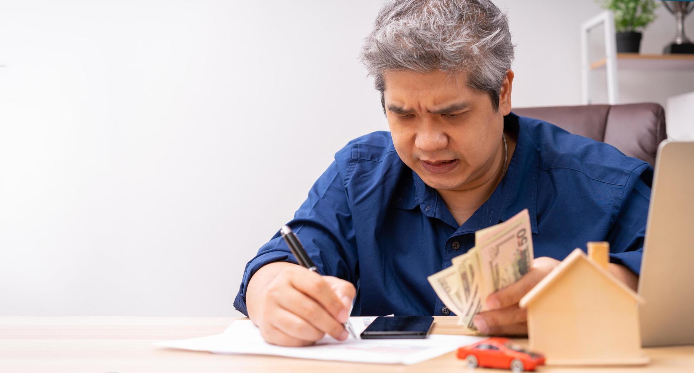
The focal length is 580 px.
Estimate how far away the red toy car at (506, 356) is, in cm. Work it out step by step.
Opposite edges: (456, 350), (545, 358)
True span across the line of sight ≈ 9.8 cm
Apparent span = √((545 - 456)² + (358 - 350)²) = 89 px
Depth = focal length × true span / apparent span = 580 × 9.8 / 89 = 63.9 cm
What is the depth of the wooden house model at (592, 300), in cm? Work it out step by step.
Opposite edges: (519, 302), (640, 302)
True span across the line of sight ≈ 13.0 cm
Apparent span = 640 - 519 = 121 px
Depth = focal length × true span / apparent span = 580 × 13.0 / 121 = 62.3 cm
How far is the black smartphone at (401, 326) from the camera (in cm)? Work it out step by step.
Opposite edges: (366, 327), (431, 327)
True span across the line of sight ≈ 9.5 cm
Apparent span = 431 - 366 = 65 px
Depth = focal length × true span / apparent span = 580 × 9.5 / 65 = 84.8 cm
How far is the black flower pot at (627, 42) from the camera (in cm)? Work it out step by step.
Opposite edges: (615, 40), (641, 40)
True span across the line of sight ≈ 12.6 cm
Apparent span = 641 - 615 = 26 px
Depth = focal length × true span / apparent span = 580 × 12.6 / 26 = 281.1 cm
